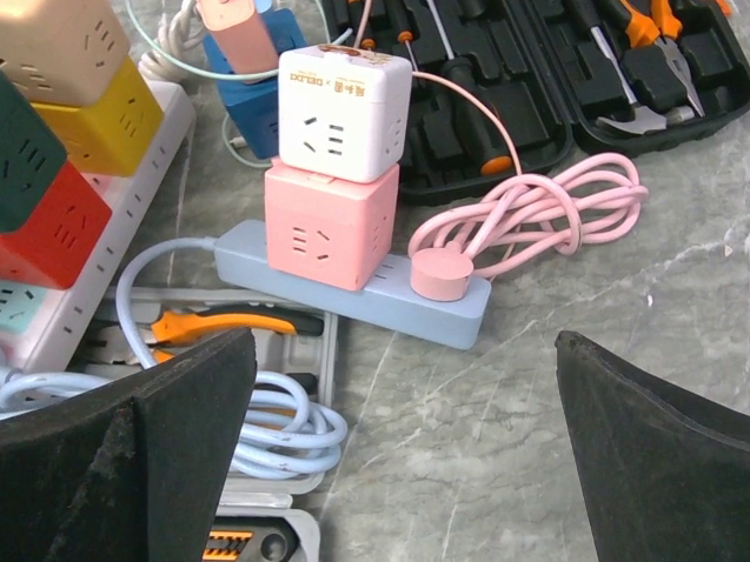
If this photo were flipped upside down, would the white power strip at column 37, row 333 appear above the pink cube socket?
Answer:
yes
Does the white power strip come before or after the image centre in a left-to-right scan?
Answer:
before
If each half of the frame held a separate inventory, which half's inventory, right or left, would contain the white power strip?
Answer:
left
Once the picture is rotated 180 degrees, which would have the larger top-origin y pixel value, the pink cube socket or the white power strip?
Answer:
the pink cube socket
